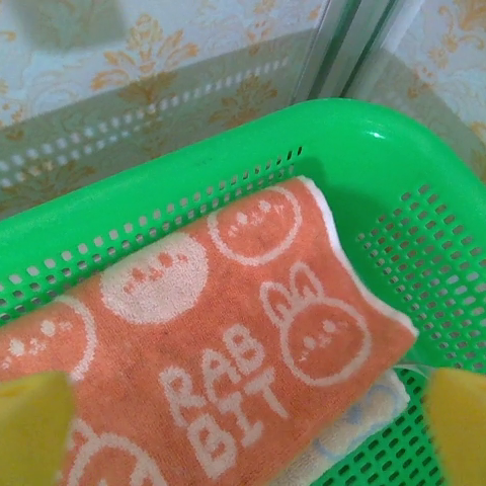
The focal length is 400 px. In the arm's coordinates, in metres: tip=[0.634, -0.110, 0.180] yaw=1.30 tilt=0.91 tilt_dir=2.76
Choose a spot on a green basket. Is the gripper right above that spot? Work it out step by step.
Green basket: at (367, 132)
Where the gripper would land: (219, 409)
Gap right in the picture ≈ 0.073 m
Gap up in the picture ≈ 0.137 m
Picture right, in the arm's axes = (cos(yaw), sin(yaw)) = (cos(1.30), sin(1.30)) = (0.267, 0.964)
Picture up, in the arm's axes = (-sin(yaw), cos(yaw)) = (-0.964, 0.267)
Move = gap right * picture right + gap up * picture up = 0.073 * (0.267, 0.964) + 0.137 * (-0.964, 0.267) = (-0.113, 0.107) m
Goal = tip + move = (0.634, -0.110) + (-0.113, 0.107) = (0.521, -0.003) m
Length of the move = sqrt((-0.113)^2 + 0.107^2) = 0.156 m
Lined up (within 0.02 m)? 0.156 >= 0.02, so no
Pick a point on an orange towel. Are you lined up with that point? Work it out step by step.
Orange towel: at (225, 304)
Where the gripper would land: (219, 409)
Gap right in the picture ≈ 0.001 m
Gap up in the picture ≈ 0.048 m
Picture right, in the arm's axes = (cos(yaw), sin(yaw)) = (cos(1.30), sin(1.30)) = (0.267, 0.964)
Picture up, in the arm's axes = (-sin(yaw), cos(yaw)) = (-0.964, 0.267)
Move = gap right * picture right + gap up * picture up = 0.001 * (0.267, 0.964) + 0.048 * (-0.964, 0.267) = (-0.046, 0.014) m
Goal = tip + move = (0.634, -0.110) + (-0.046, 0.014) = (0.588, -0.096) m
Length of the move = sqrt((-0.046)^2 + 0.014^2) = 0.048 m
Lined up (within 0.02 m)? 0.048 >= 0.02, so no
